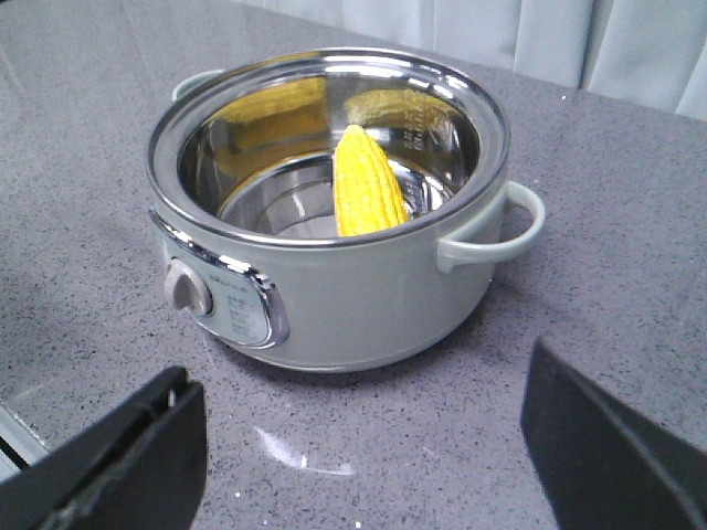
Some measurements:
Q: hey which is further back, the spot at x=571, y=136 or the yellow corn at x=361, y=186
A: spot at x=571, y=136
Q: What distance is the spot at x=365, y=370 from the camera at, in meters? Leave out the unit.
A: 0.382
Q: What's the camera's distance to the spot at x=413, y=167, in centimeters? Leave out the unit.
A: 45.7
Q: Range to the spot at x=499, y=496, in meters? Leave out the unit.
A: 0.316
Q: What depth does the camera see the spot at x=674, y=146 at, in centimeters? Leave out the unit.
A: 56.3
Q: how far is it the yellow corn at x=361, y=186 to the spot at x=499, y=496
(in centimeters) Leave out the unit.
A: 21.3
